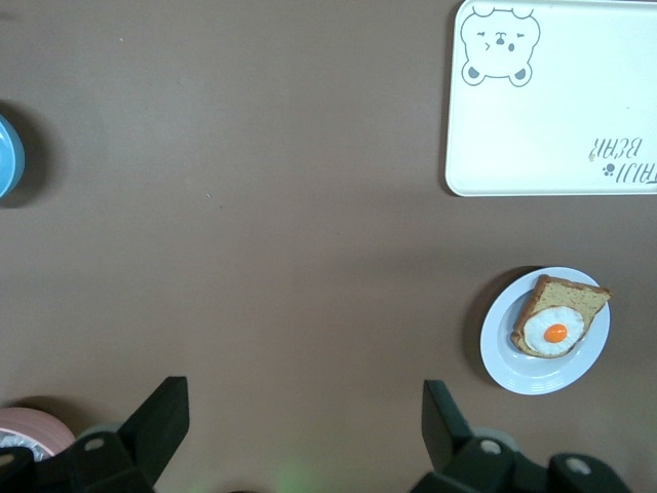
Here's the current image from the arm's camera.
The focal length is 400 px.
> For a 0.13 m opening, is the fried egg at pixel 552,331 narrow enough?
yes
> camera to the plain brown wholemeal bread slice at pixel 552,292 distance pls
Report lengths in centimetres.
59.4 cm from the camera.
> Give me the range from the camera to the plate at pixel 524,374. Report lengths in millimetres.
Around 652 mm.
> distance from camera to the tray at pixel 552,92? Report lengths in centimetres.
About 57.1 cm.
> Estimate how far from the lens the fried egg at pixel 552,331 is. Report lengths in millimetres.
617 mm, roughly.
